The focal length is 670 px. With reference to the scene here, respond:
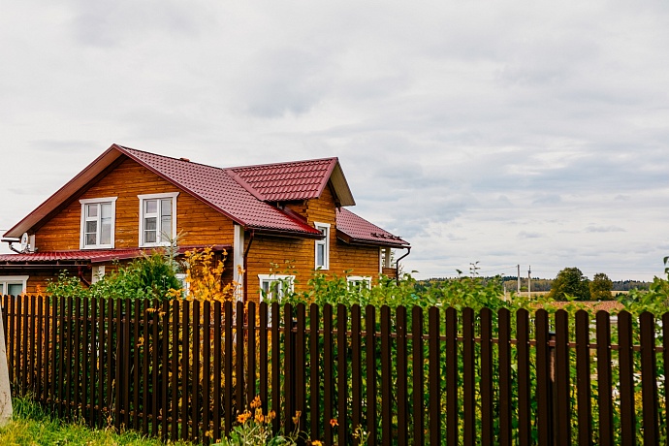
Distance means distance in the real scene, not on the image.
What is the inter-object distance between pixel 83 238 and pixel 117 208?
5.80 feet

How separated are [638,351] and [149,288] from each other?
18.2ft

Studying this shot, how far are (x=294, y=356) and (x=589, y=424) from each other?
2.73 meters

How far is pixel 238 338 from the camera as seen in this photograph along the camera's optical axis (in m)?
6.80

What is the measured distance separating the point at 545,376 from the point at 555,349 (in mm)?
222

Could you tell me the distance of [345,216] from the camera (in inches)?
1137

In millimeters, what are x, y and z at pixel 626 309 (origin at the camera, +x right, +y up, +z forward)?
(2330, -692, 5320)

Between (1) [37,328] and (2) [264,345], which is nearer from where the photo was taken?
(2) [264,345]

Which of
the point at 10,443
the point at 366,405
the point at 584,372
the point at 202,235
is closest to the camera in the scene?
the point at 584,372

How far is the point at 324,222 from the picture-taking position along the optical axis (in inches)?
933

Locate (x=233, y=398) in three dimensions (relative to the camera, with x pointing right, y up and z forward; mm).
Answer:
(-1067, -1854, 7031)

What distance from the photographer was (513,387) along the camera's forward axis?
17.9 feet

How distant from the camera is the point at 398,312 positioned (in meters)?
5.72

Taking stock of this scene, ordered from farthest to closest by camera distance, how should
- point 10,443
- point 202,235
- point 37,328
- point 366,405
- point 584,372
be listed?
point 202,235 > point 37,328 > point 10,443 > point 366,405 > point 584,372

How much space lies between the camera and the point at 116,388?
7855 mm

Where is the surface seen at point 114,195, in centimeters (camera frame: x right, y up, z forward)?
(-722, 91, 2194)

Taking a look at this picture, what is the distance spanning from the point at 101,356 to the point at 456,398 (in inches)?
180

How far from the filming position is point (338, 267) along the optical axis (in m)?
24.9

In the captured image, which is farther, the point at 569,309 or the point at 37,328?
the point at 37,328

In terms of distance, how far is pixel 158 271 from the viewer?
330 inches

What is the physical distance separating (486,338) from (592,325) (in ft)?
2.99

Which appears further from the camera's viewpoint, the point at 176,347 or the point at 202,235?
the point at 202,235

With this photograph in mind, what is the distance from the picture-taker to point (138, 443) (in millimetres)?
7066
